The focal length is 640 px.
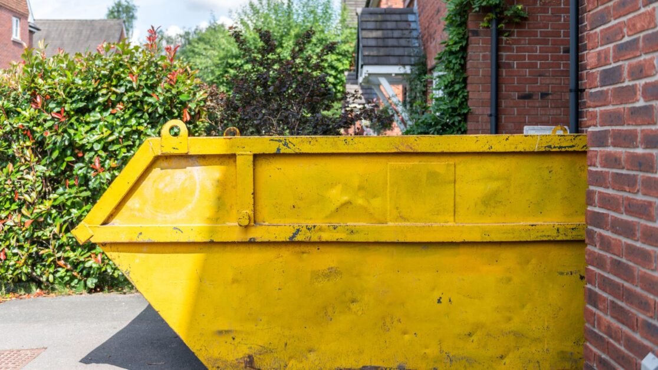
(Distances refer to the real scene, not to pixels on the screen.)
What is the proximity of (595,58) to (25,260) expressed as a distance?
5519 mm

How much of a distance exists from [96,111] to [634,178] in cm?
494

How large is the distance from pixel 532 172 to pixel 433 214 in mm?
588

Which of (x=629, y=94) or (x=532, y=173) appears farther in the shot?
(x=532, y=173)

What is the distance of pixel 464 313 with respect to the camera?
358 cm

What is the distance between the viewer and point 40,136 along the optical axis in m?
6.16

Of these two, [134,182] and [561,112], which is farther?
[561,112]

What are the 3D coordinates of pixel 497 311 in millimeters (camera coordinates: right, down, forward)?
(937, 707, 3584)

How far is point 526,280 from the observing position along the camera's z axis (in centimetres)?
357

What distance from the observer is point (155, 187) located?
364cm

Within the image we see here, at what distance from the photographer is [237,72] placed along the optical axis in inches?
445

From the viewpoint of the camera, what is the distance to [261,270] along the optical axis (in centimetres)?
362

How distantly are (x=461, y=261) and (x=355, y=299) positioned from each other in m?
0.62

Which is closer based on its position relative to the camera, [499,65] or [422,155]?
[422,155]

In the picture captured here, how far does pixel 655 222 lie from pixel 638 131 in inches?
15.4

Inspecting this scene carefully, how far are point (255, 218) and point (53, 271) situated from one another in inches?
144

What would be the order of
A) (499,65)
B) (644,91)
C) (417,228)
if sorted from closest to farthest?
1. (644,91)
2. (417,228)
3. (499,65)

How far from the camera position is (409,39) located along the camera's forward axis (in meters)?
10.7

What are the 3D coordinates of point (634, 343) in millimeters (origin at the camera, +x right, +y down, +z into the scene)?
(1308, 680, 2754)

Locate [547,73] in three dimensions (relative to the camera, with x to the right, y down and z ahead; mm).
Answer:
(2412, -1234, 7109)

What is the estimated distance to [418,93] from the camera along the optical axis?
10.4 meters

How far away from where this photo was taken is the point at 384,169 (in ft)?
11.7

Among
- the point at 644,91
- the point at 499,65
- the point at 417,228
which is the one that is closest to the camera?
the point at 644,91
